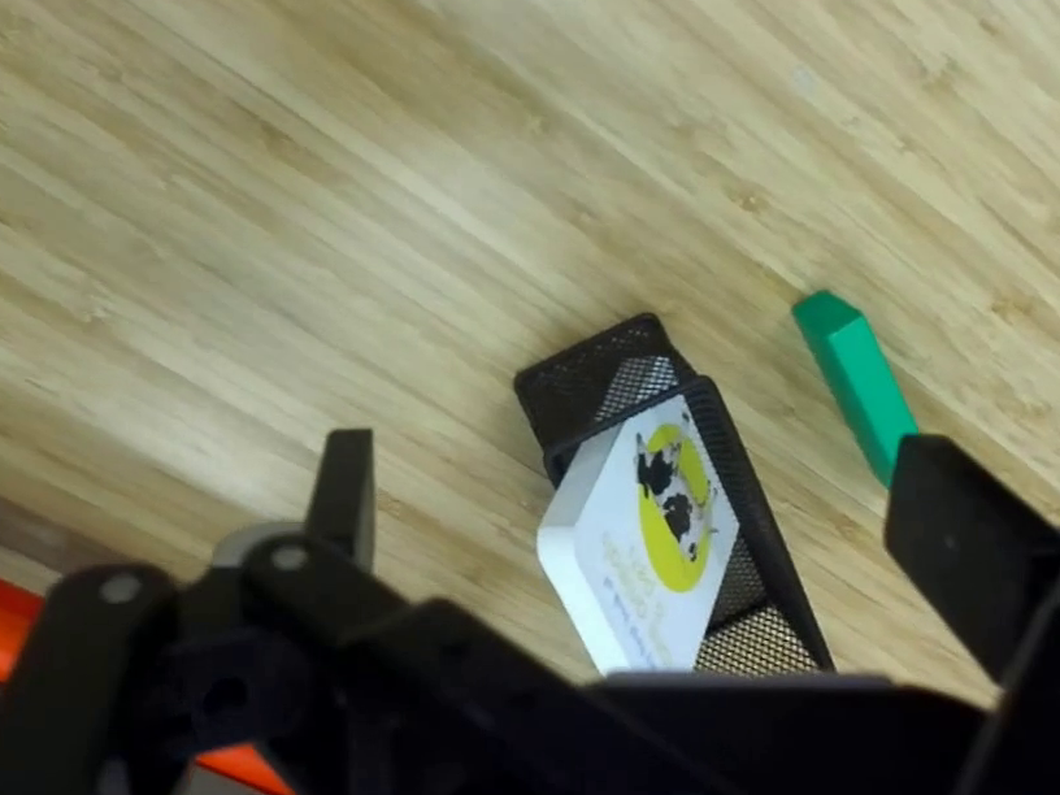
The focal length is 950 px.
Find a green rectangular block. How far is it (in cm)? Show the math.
Pixel: (833, 326)
Opposite edges: (835, 397), (891, 369)
Span in the image = √((891 − 835)² + (397 − 369)²) = 63 px
Physical span ≈ 2.3 cm
Depth = focal length × physical span ÷ span in the image = 950 × 2.3 ÷ 63 = 34.7 cm
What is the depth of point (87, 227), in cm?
31.5
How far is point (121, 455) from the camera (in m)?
0.345
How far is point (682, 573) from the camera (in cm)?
33.6
